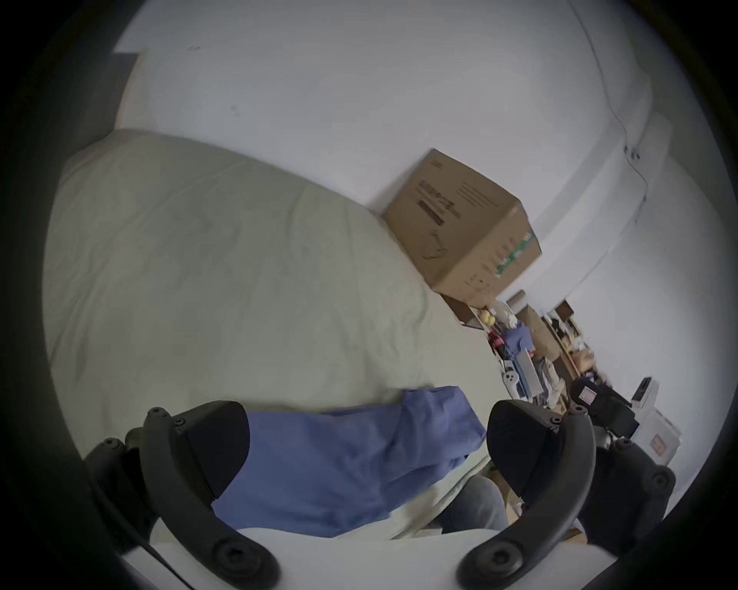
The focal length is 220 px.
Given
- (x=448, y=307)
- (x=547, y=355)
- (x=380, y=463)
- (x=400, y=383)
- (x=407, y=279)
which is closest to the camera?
(x=380, y=463)

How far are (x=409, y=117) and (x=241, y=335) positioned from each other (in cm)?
111.8

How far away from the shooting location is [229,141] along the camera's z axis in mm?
640

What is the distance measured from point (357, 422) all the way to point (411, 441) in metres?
0.094

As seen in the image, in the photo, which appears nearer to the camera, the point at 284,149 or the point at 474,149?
the point at 284,149

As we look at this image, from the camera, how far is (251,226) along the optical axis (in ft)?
1.413

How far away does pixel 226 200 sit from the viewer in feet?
1.424

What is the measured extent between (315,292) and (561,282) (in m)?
3.046

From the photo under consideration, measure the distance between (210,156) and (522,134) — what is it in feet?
5.587

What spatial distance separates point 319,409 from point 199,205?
0.485 meters

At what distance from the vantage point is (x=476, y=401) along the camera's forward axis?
20.28 inches

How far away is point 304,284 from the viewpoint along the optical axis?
1.371 feet

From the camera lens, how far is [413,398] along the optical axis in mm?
340

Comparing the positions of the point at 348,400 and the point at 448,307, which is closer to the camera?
the point at 348,400

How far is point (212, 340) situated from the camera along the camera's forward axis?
9.16 inches

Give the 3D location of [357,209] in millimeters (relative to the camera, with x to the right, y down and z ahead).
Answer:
(-57, -415, 995)

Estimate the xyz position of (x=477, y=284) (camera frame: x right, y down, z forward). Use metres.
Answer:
(0.504, -0.055, 0.938)

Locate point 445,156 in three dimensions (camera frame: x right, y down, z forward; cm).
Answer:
(38.4, -70.2, 91.4)

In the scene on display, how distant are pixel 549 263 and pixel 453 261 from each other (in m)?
2.385

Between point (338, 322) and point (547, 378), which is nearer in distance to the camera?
point (338, 322)

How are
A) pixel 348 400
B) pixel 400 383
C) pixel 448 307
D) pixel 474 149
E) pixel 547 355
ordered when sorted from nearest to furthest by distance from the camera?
1. pixel 348 400
2. pixel 400 383
3. pixel 448 307
4. pixel 474 149
5. pixel 547 355

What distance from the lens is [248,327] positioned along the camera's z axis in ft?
0.920

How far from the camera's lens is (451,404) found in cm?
35.8
